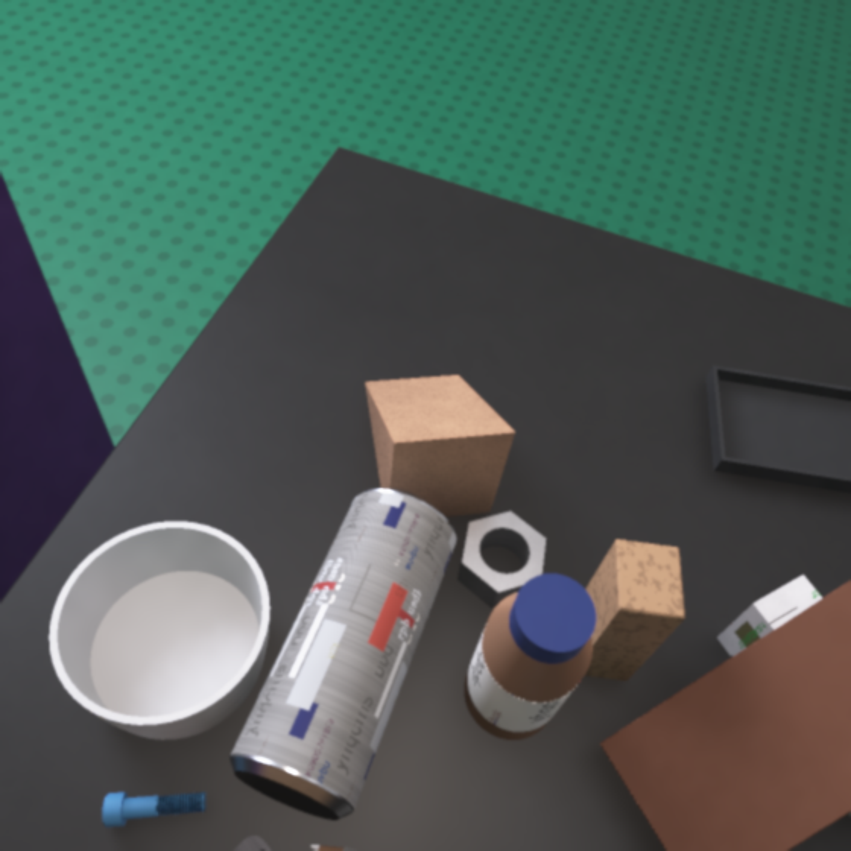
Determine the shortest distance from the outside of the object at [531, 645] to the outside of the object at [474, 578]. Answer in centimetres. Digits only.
2.0

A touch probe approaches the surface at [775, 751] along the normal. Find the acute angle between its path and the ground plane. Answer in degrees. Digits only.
62

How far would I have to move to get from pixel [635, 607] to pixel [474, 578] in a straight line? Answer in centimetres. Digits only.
9.2

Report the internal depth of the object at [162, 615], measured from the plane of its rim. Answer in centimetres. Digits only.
3.7

